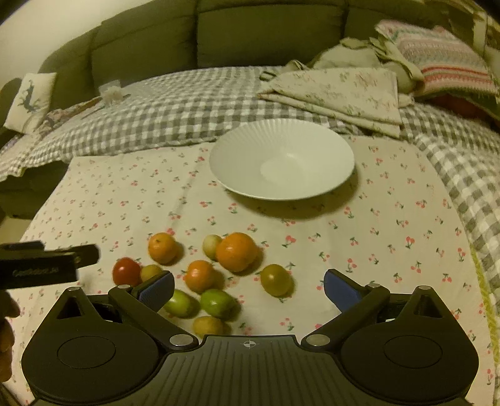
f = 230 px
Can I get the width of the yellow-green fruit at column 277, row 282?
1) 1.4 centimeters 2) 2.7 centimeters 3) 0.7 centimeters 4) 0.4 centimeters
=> 2
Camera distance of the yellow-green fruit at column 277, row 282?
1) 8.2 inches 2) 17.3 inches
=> 1
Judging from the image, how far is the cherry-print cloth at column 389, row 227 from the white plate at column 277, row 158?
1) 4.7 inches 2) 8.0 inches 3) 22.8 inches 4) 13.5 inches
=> 2
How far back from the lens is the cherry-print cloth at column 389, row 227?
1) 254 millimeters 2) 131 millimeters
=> 1
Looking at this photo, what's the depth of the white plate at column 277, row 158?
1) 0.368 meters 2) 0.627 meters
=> 1
